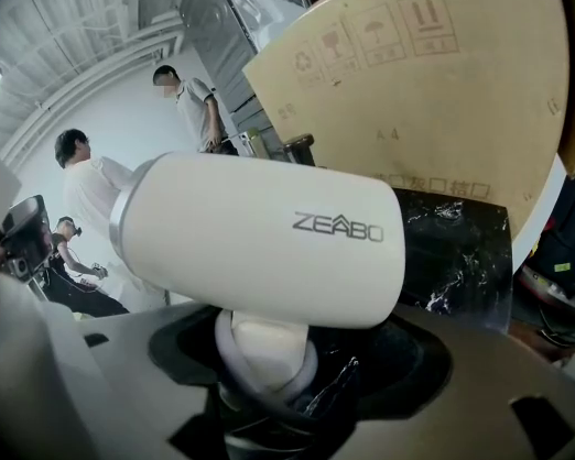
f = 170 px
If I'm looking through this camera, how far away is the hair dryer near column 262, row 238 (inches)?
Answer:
About 2.5 inches
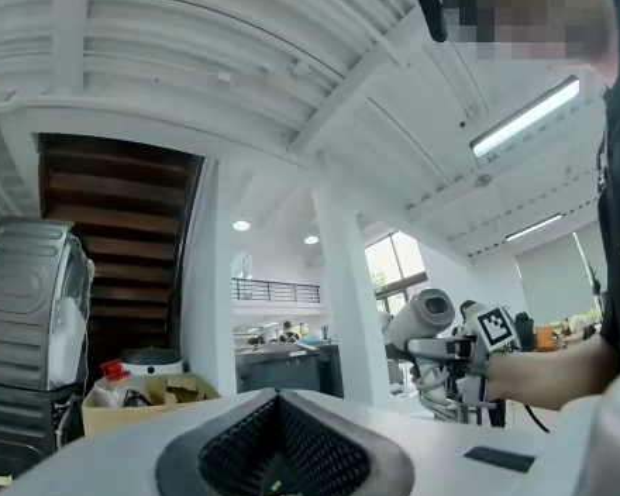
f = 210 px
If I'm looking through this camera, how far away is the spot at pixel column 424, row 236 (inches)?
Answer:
About 128.0 inches
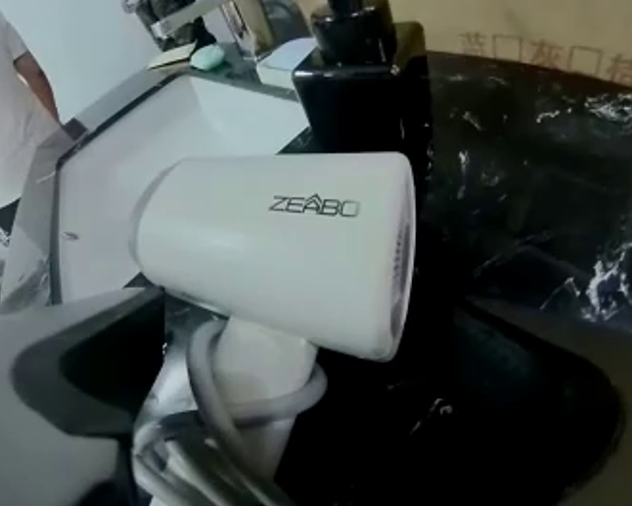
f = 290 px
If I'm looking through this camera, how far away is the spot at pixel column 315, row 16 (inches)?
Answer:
About 4.9 inches
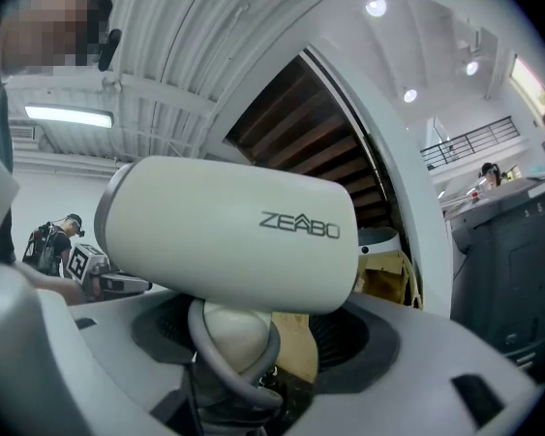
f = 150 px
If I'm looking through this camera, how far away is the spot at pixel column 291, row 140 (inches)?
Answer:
About 62.6 inches
